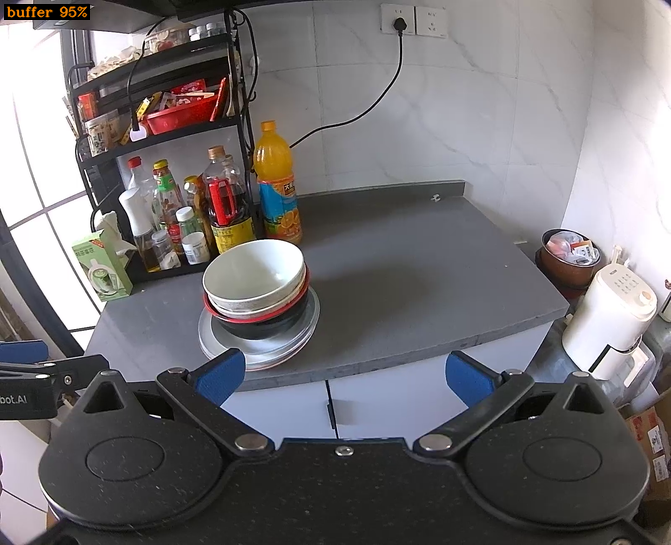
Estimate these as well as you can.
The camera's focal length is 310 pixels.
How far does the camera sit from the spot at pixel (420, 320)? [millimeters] approx. 518 mm
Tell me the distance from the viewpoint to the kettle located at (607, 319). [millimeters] approx. 544 mm
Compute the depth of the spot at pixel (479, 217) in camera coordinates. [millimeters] approx. 781 mm
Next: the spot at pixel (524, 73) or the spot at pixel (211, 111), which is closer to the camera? the spot at pixel (211, 111)
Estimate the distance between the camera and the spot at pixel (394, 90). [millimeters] approx. 678 mm
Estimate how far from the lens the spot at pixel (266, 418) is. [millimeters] approx. 539 mm
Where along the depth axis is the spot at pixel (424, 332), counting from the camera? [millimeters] approx. 498 mm
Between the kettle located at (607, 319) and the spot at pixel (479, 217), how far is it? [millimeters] approx. 442 mm
